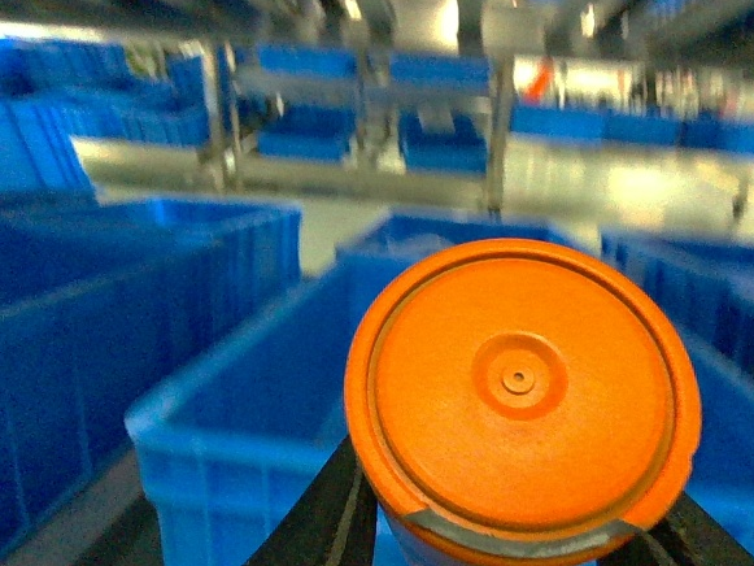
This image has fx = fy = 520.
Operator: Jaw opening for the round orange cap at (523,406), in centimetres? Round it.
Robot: approximately 4cm
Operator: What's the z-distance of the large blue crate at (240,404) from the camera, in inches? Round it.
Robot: approximately 12in
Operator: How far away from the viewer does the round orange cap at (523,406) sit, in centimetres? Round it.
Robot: approximately 6cm
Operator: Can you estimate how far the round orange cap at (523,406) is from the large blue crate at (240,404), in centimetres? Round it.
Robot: approximately 28cm
